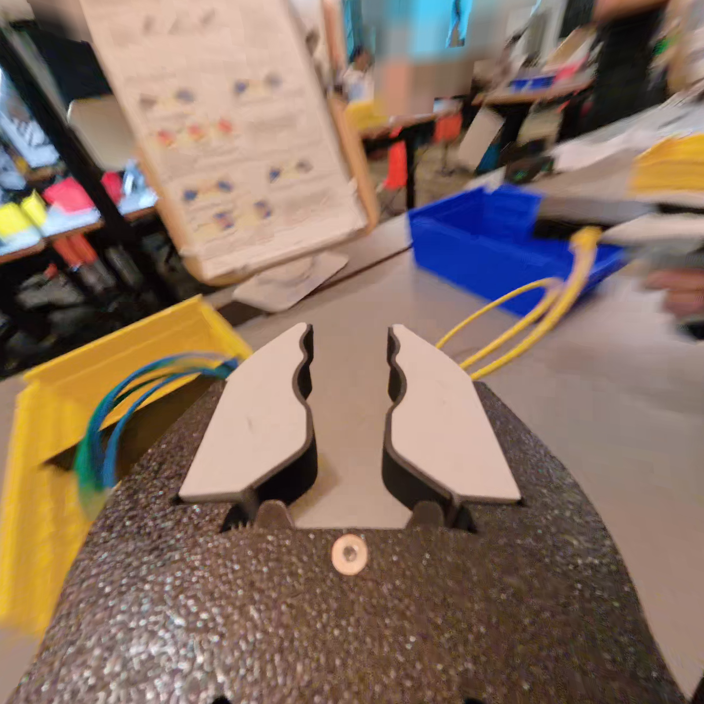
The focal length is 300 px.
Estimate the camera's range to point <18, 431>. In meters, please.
0.278 m
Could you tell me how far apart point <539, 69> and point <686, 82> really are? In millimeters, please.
2586 mm
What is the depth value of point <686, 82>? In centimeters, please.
78.1 cm
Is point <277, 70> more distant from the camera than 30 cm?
yes
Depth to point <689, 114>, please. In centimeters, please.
108.7 cm
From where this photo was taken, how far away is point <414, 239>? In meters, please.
0.562 m
